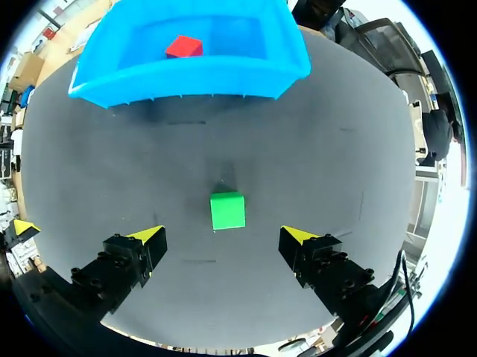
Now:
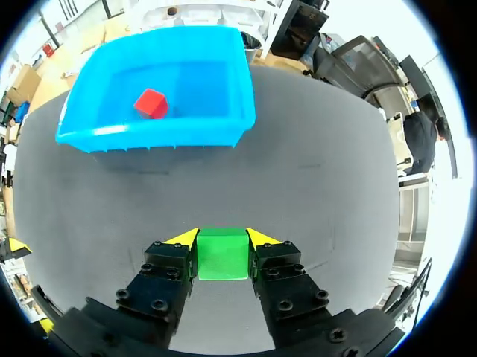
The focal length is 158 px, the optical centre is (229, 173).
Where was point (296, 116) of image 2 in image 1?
[333, 80]
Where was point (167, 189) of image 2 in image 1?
[202, 141]
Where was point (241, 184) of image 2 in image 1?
[283, 140]
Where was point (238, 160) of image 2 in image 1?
[280, 114]
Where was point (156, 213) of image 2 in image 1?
[188, 169]
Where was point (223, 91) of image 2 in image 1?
[261, 45]
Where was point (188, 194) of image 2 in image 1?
[226, 147]
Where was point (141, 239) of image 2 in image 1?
[168, 201]
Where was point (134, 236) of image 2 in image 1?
[160, 197]
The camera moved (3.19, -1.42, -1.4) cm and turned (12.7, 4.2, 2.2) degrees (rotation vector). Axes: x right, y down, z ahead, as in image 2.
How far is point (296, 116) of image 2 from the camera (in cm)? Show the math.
Match in image 1: (333, 80)
Lens distortion: too large to triangulate
Depth ~ 21.4 cm
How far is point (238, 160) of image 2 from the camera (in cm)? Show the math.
Match in image 1: (280, 114)
Lens distortion: too large to triangulate
Depth ~ 19.0 cm
